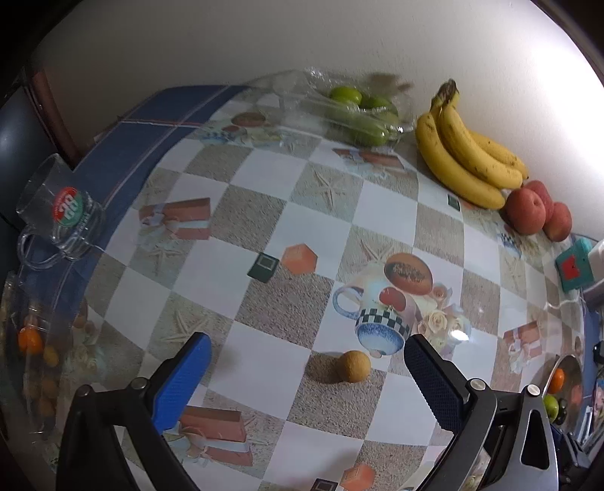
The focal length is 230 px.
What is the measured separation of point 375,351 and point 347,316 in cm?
3.8

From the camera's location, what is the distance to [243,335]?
173 mm

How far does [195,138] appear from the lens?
252 millimetres

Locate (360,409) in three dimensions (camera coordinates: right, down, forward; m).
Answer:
(0.043, 0.113, 0.155)

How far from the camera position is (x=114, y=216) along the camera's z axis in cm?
20.6

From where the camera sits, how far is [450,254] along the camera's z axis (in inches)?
8.39

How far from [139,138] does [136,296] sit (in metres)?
0.285

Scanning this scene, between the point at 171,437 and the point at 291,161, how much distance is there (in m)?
0.299

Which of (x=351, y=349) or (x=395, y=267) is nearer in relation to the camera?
(x=351, y=349)

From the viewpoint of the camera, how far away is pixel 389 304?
19.1cm

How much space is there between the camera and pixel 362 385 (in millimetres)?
163

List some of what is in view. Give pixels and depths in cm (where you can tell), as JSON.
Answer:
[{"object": "glass mug", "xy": [62, 217]}, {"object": "small tan round fruit", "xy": [354, 365], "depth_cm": 14.9}]

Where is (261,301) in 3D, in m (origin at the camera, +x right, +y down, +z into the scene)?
(-0.036, 0.029, 0.185)

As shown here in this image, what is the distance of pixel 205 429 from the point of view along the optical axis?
13.8 centimetres

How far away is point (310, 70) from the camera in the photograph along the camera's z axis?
0.273m

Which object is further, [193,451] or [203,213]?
[203,213]

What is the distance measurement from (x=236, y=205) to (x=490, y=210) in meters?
0.344
